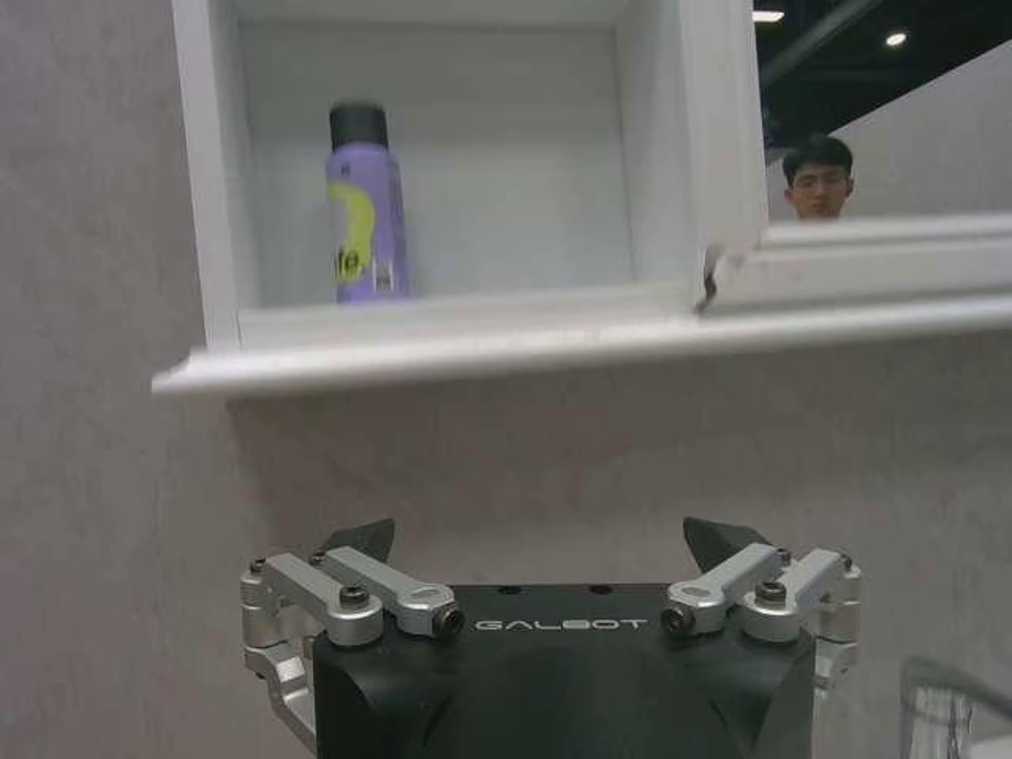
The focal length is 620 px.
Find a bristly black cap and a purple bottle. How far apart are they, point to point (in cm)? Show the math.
Bristly black cap: pixel (356, 119), depth ≈ 36.3 cm
Purple bottle: pixel (364, 174), depth ≈ 35.9 cm
Offset across the image ≈ 3.5 cm
Depth offset = 36.3 - 35.9 = 0.4 cm
Straight-line distance = √(offset across the image² + depth offset²) = √(3.5² + 0.4²) = 3.5 cm
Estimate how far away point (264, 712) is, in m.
0.429
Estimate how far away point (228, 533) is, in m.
0.423
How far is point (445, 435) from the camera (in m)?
0.450
